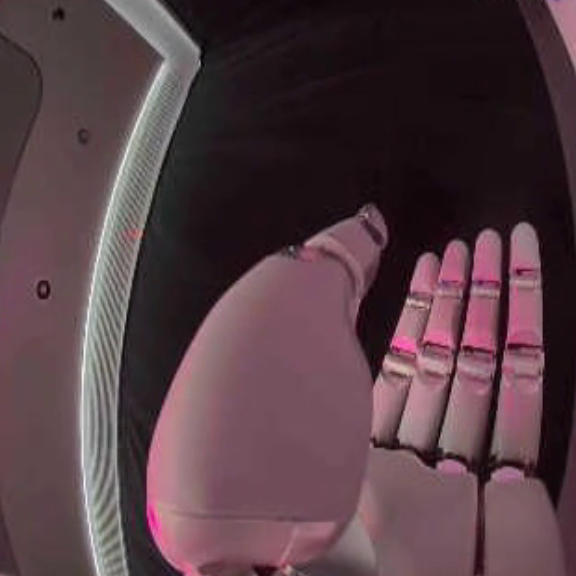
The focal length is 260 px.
I'd like to know which is nearer the camera: the spot at pixel (129, 350) or the spot at pixel (209, 272).
a) the spot at pixel (209, 272)
b) the spot at pixel (129, 350)
=> a
What distance separates the spot at pixel (210, 283) from the camera?
a) 18.7 in
b) 35.2 in
c) 9.9 in
=> b
Farther one, the spot at pixel (220, 121) or the spot at pixel (339, 39)?
a) the spot at pixel (339, 39)
b) the spot at pixel (220, 121)
=> b
